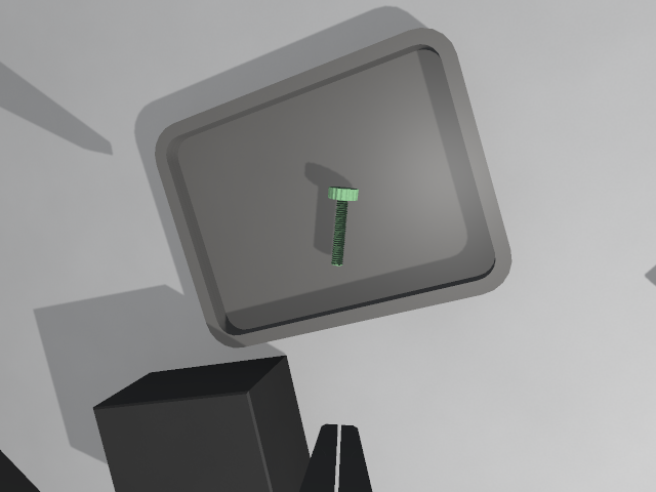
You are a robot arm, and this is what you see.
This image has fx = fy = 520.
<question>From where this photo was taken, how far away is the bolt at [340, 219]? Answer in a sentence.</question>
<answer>It's roughly 8.2 inches from the lens.</answer>
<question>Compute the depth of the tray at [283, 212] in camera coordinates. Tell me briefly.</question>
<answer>Maybe 8.8 inches.</answer>
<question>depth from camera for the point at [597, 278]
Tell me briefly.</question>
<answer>7.6 inches or so.</answer>
